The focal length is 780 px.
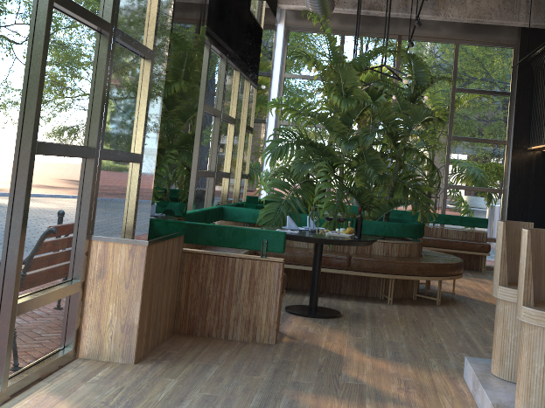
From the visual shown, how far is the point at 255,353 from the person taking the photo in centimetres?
568

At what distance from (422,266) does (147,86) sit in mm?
4371

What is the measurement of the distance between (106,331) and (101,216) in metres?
0.73

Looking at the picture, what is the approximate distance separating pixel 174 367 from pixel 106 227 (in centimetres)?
99

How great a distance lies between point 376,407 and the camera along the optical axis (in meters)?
4.62

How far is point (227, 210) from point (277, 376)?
3.99 m

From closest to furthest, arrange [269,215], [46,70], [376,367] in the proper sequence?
[46,70]
[376,367]
[269,215]

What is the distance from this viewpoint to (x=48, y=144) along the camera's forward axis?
168 inches

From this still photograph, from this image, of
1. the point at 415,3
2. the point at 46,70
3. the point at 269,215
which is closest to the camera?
the point at 46,70

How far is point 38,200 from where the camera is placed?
4.39m

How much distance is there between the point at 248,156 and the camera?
29.6 ft

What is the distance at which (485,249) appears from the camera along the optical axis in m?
12.2

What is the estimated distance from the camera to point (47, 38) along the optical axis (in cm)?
408

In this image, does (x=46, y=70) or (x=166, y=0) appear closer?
(x=46, y=70)

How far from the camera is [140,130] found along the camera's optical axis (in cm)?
505

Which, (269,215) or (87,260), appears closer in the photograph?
(87,260)

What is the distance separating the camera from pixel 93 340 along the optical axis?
202 inches

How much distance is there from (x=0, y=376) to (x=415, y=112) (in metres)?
6.24

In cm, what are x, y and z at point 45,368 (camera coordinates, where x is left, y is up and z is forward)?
(130, -93, 466)

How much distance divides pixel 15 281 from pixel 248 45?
546 centimetres

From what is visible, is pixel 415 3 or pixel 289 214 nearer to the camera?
pixel 289 214

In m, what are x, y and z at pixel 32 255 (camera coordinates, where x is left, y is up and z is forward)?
(1.32, -0.28, 4.42)

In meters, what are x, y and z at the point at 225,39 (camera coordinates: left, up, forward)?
(0.51, 1.78, 8.29)
